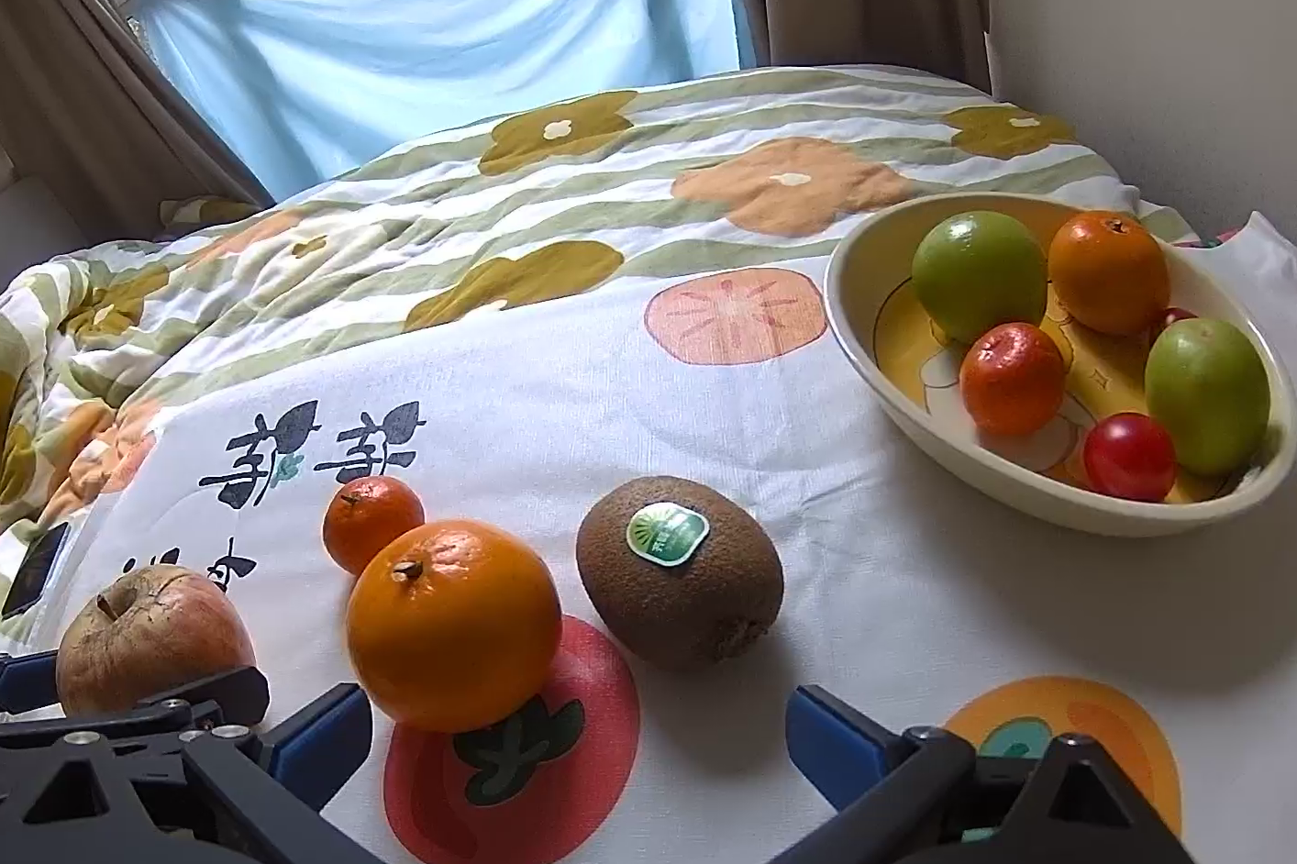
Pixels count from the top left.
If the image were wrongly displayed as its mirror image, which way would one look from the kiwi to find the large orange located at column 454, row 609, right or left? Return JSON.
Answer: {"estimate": "right"}
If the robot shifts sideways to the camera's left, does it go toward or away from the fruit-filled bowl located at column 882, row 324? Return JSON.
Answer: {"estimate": "away from"}
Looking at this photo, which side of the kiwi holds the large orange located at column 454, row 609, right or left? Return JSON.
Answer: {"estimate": "left"}
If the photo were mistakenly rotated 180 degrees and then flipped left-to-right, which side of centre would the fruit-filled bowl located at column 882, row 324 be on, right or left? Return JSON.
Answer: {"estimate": "right"}
